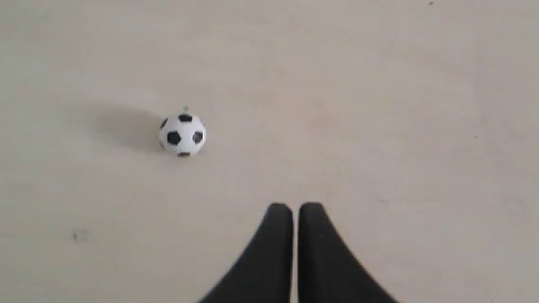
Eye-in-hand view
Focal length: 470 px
Question: How far forward of the tool tip is the soccer ball at 182,135, along the tool axis? Reply in plain English.
Answer: 221 mm from the fingertips.

Question: Which side would I find the soccer ball at 182,135 on relative to my fingers, left or right? Reply in plain English.
Answer: I'd say left.

